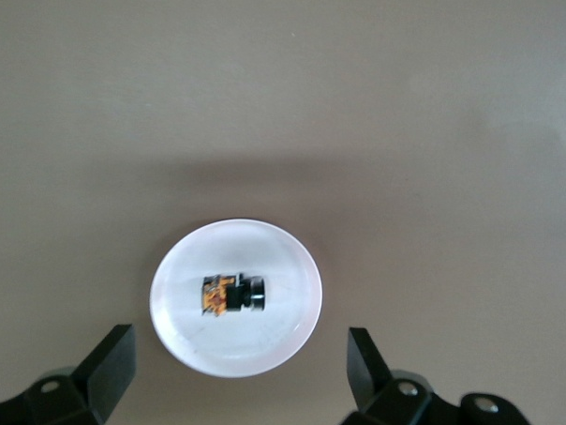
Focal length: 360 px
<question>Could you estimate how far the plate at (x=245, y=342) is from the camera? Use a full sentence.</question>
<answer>The plate sits 42.5 cm from the camera.</answer>
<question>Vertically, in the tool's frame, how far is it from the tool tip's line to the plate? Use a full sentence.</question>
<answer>Aligning the fingers with the plate, as seen in the wrist camera, takes a vertical move of 13.3 cm down.</answer>
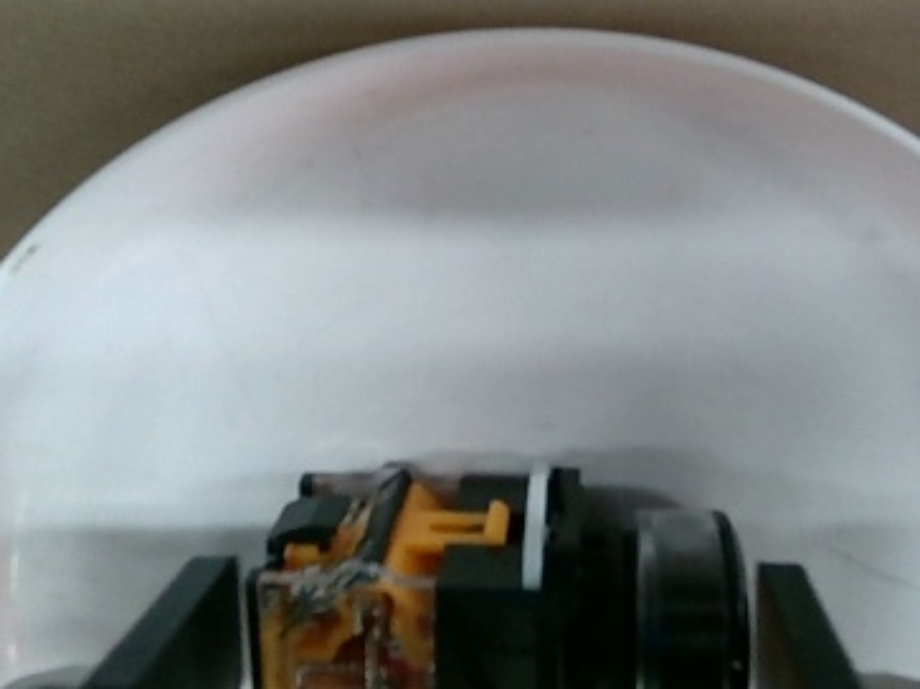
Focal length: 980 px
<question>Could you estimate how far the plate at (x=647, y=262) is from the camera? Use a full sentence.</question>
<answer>The plate sits 14.6 cm from the camera.</answer>
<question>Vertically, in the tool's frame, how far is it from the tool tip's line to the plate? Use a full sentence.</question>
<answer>Aligning the fingers with the plate, as seen in the wrist camera, takes a vertical move of 5.8 cm up.</answer>
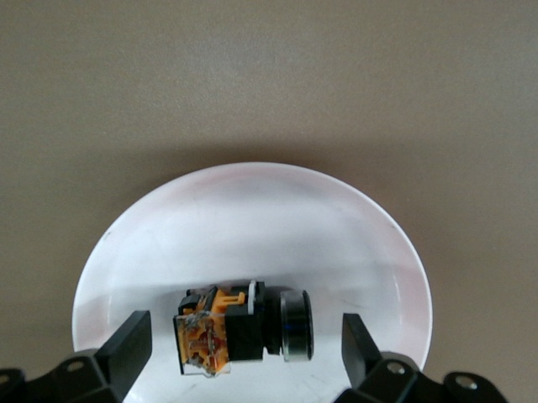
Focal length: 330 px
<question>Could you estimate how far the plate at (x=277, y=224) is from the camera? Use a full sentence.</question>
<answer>The plate sits 17.4 cm from the camera.</answer>
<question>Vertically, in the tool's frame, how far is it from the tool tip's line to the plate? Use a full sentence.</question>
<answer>Aligning the fingers with the plate, as seen in the wrist camera, takes a vertical move of 4.7 cm up.</answer>
